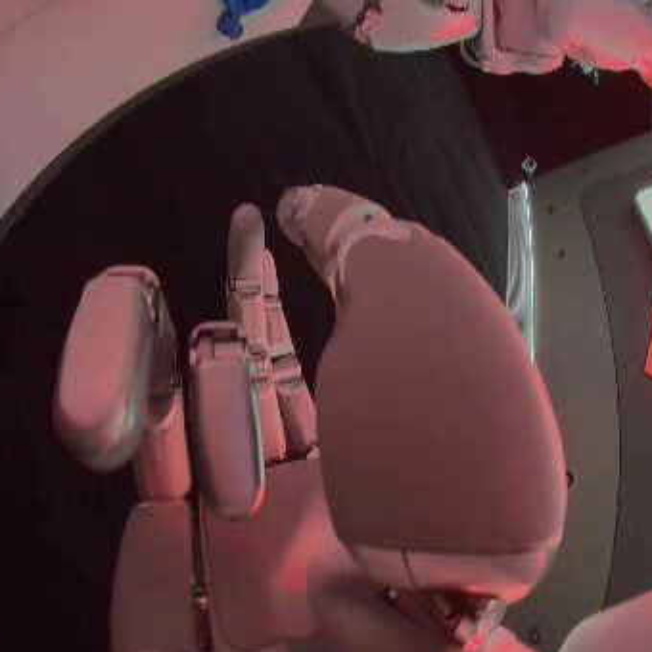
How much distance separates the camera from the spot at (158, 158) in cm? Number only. 18.3
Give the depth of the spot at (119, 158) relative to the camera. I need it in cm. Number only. 15.6
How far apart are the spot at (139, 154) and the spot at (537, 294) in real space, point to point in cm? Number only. 241.7
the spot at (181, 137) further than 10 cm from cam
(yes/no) Yes
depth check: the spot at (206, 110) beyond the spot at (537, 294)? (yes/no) No
